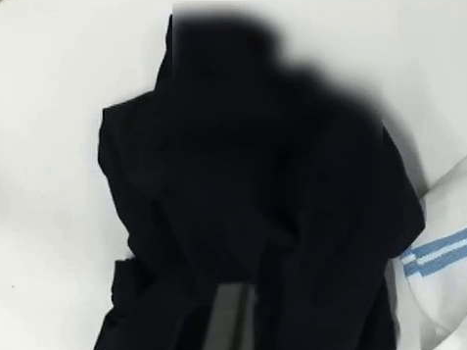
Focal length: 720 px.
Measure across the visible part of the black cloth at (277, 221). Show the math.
Actual span ~ 23.7 cm
Edges: (110, 184), (403, 249)
Span in the image = sqrt((403 - 110)**2 + (249 - 184)**2) = 300 px
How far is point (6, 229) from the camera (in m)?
0.619
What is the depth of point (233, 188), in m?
0.484
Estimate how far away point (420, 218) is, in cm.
53.6
